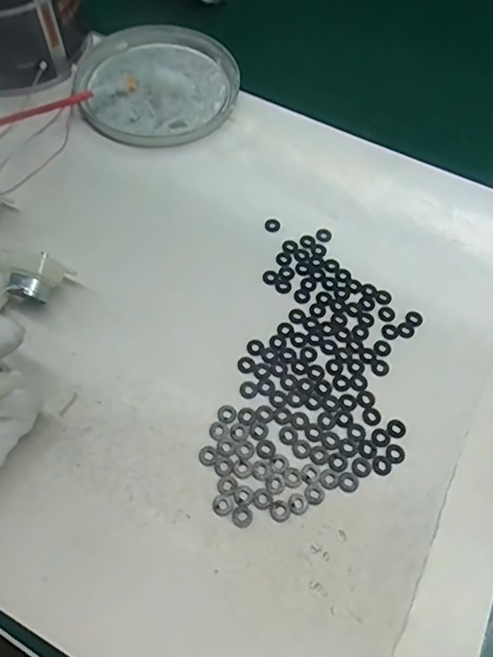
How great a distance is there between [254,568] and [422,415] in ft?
0.414

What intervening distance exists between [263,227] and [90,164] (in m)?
0.128

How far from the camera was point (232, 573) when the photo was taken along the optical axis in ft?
0.783

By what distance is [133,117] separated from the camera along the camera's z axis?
38.5cm

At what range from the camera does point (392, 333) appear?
307 mm

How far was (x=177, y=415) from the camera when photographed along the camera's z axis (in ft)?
0.908

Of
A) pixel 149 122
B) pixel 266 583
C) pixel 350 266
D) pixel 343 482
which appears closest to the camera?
pixel 266 583

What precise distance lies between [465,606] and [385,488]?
64mm

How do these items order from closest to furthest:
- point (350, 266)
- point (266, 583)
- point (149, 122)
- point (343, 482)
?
point (266, 583), point (343, 482), point (350, 266), point (149, 122)

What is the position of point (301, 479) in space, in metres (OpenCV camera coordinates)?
(0.030, 0.081, 0.262)

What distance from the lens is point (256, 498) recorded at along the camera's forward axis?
257mm

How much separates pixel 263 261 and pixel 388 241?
9.0 cm

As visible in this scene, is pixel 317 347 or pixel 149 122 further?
pixel 149 122

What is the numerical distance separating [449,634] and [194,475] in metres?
0.145

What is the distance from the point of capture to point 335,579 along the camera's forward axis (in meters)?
0.241

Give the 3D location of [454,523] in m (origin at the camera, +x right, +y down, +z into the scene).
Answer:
(0.110, 0.103, 0.257)

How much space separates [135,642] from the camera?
22.2cm

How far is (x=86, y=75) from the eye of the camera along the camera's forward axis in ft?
1.325

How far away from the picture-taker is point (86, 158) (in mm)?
342

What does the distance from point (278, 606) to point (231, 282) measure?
188 mm

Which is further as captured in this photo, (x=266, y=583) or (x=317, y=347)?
(x=317, y=347)

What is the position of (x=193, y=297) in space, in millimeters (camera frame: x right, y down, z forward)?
(-35, -20, 319)

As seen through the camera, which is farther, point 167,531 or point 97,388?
point 97,388
